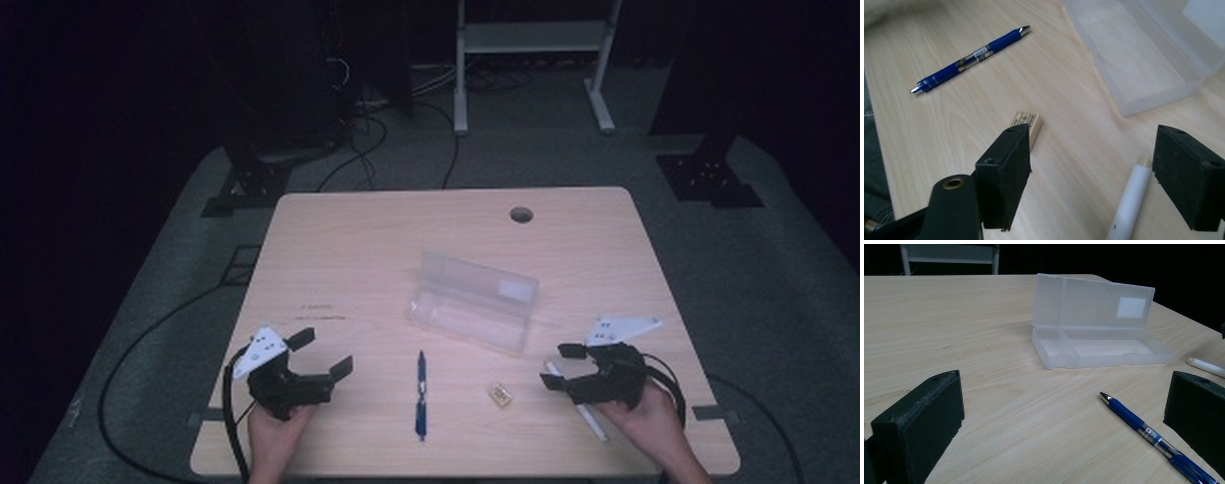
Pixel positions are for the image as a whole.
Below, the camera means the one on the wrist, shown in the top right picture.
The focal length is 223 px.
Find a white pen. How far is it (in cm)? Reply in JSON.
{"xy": [1130, 204], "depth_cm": 13.9}
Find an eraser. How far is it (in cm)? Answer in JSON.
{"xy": [1028, 117], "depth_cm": 18.6}
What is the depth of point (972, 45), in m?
0.274
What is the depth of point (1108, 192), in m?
0.156
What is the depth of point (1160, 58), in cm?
21.9
